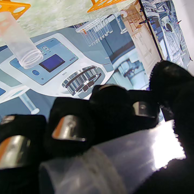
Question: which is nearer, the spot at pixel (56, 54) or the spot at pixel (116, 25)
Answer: The spot at pixel (56, 54)

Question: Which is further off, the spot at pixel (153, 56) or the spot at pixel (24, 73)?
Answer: The spot at pixel (153, 56)

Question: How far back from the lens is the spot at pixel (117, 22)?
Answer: ~1.22 m

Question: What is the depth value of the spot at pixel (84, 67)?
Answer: ~0.93 m

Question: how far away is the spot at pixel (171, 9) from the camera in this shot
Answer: ~2.71 m

